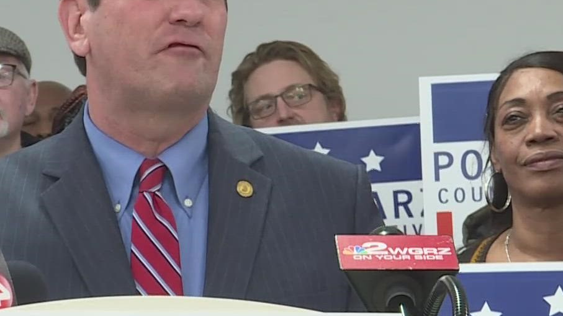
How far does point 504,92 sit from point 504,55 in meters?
3.45

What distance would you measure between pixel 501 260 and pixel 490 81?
0.94 metres

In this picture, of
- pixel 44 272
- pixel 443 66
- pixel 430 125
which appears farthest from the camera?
pixel 443 66

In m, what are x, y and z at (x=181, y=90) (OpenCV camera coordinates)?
(-0.15, -0.10, 2.42)

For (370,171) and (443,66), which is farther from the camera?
(443,66)

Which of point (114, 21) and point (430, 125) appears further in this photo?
point (430, 125)

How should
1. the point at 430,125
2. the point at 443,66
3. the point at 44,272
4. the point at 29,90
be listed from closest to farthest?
the point at 44,272 → the point at 430,125 → the point at 29,90 → the point at 443,66

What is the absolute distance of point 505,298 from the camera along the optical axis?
11.0 ft

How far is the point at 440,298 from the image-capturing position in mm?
1725

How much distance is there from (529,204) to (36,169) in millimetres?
1656

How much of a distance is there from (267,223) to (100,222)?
261mm

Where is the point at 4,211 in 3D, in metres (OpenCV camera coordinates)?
(-0.43, 0.08, 2.44)

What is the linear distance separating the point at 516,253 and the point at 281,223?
1.51 metres

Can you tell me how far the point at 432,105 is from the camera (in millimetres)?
4651

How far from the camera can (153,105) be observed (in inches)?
96.8

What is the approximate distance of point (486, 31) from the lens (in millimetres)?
7405

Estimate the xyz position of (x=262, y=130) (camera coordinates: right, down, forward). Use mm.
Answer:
(-62, -91, 5211)

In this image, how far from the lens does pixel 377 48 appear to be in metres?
7.42

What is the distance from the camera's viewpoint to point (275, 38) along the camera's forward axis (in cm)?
741

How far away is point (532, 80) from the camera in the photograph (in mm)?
3961

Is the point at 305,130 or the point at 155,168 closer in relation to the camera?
the point at 155,168

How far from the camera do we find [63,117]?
4.78 meters

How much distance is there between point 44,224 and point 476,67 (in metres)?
5.12
